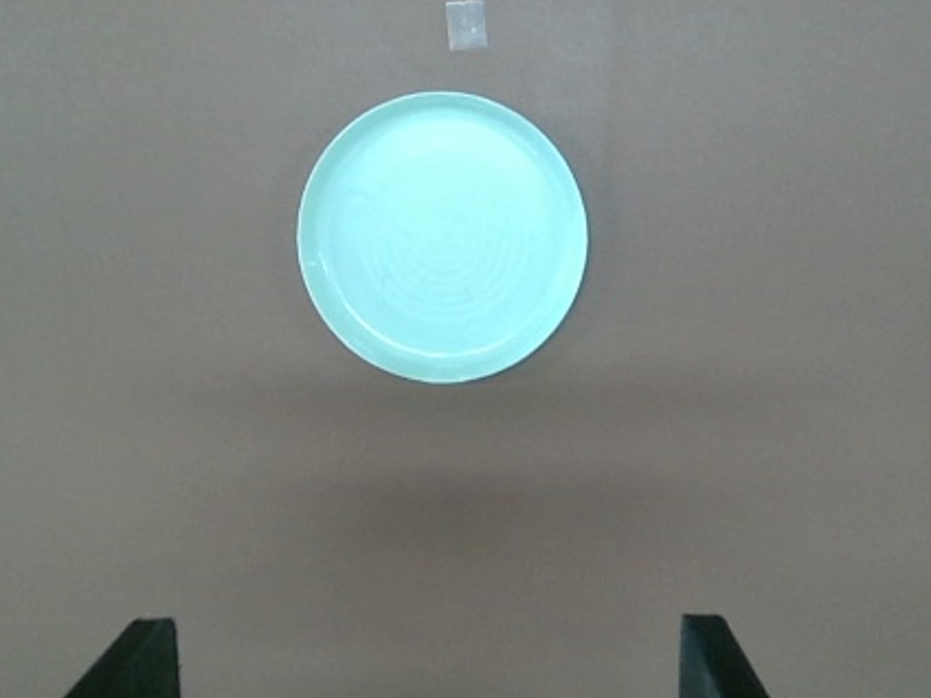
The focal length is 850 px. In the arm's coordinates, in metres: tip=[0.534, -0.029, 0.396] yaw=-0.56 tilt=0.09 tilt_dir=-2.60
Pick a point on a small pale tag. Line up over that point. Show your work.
Small pale tag: at (466, 23)
Where the gripper would land: (493, 304)
Offset right in the image ≈ -0.014 m
Offset up in the image ≈ 0.179 m
Image right, in the arm's axes = (cos(yaw), sin(yaw)) = (cos(-0.56), sin(-0.56)) = (0.847, -0.531)
Image up, in the arm's axes = (-sin(yaw), cos(yaw)) = (0.531, 0.847)
Move = offset right · image right + offset up · image up = -0.014 · (0.847, -0.531) + 0.179 · (0.531, 0.847) = (0.083, 0.159) m
Goal = tip + move = (0.534, -0.029) + (0.083, 0.159) = (0.617, 0.130) m
Distance to move = √(0.083² + 0.159²) = 0.179 m
Lined up already (within 0.02 m)? 0.179 ≥ 0.02, so no
